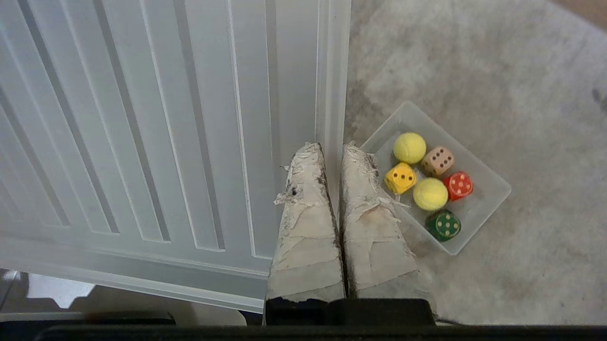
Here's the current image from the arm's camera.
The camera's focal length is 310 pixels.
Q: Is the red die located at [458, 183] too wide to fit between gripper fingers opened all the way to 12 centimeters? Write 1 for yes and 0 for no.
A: 0
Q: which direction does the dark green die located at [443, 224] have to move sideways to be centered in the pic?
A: left
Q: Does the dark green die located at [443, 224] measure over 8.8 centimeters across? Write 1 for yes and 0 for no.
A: 0
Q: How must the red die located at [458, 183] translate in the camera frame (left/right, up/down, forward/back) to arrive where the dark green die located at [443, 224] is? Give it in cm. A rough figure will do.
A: left: 3, then down: 8, then back: 1
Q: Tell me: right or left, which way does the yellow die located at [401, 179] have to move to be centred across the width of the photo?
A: left
